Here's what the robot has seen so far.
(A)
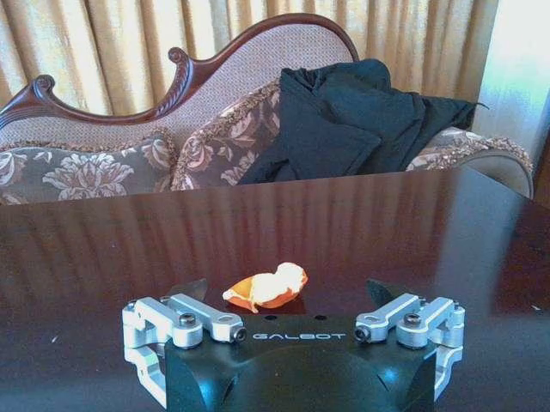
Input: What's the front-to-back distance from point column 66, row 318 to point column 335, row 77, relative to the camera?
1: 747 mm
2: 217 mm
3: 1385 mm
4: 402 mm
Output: 1
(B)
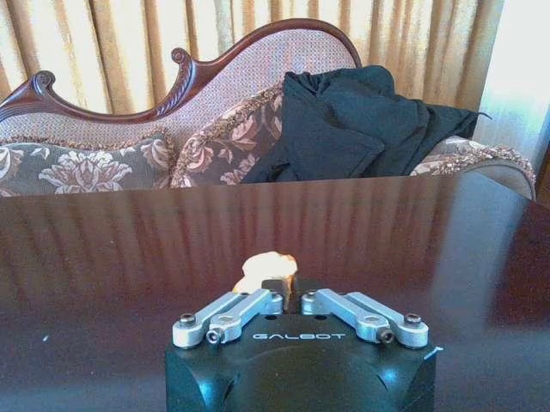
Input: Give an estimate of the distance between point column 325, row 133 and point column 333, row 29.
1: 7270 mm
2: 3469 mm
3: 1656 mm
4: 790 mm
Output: 4
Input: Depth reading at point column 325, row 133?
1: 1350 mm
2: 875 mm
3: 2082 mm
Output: 2
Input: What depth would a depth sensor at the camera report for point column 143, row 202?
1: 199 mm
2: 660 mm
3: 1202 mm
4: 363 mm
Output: 4
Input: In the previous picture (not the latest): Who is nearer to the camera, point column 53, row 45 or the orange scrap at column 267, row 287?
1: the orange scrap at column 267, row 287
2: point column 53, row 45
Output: 1
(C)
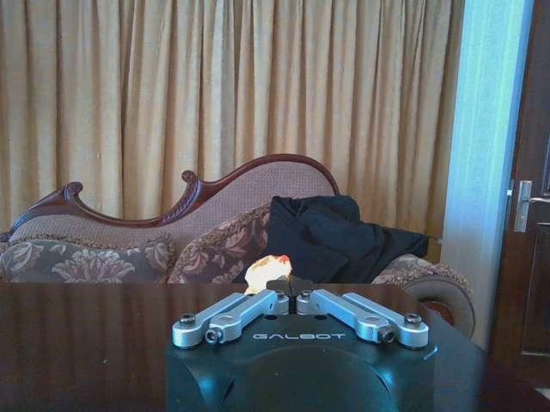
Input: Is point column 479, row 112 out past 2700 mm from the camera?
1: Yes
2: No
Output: 2
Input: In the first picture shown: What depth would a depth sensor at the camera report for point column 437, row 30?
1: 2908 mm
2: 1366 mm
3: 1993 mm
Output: 3
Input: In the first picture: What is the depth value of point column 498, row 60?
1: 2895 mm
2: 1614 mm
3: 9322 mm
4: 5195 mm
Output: 2
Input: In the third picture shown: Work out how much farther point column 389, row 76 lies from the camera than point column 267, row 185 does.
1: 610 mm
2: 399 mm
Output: 1
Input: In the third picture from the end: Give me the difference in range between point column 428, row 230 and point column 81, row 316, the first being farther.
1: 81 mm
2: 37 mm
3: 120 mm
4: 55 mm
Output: 1
